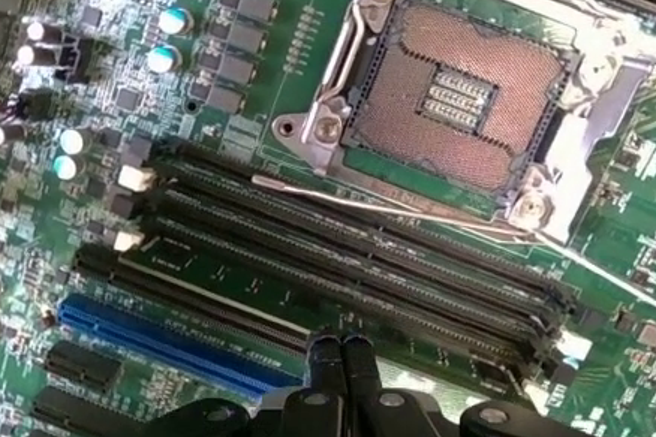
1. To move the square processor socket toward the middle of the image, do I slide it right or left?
left
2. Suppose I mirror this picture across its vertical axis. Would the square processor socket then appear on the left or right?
left
